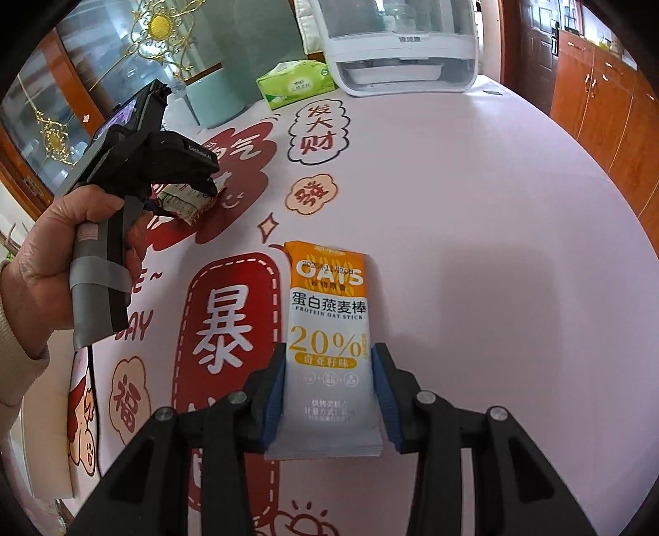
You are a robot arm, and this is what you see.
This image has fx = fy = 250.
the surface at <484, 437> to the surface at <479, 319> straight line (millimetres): 90
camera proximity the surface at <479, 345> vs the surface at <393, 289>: surface at <479, 345>
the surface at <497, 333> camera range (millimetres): 128
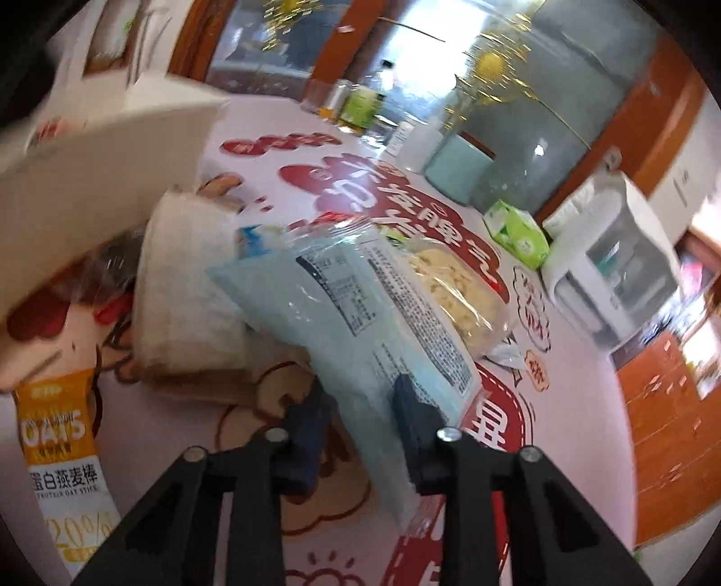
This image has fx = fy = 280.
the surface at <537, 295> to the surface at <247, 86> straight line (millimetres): 1031
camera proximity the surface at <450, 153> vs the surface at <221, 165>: surface at <221, 165>
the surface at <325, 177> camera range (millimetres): 313
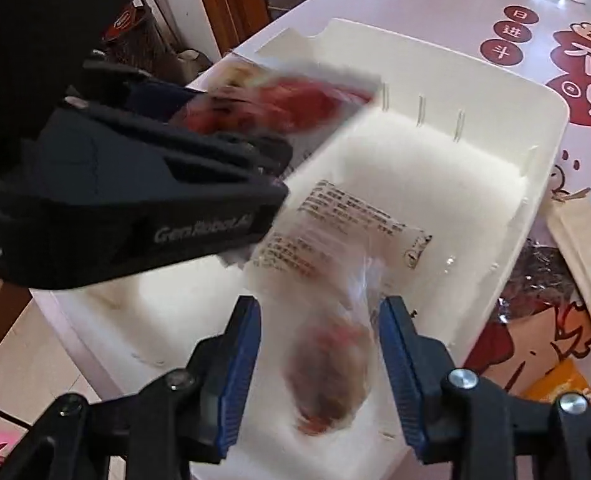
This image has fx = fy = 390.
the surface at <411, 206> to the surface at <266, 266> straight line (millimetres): 125
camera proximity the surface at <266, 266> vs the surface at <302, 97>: surface at <302, 97>
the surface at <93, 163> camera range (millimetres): 63
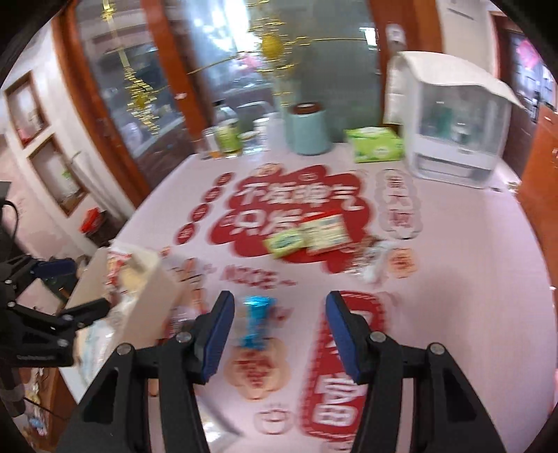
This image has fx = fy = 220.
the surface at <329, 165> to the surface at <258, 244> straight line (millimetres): 285
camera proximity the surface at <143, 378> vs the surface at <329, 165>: surface at <143, 378>
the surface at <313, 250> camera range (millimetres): 338
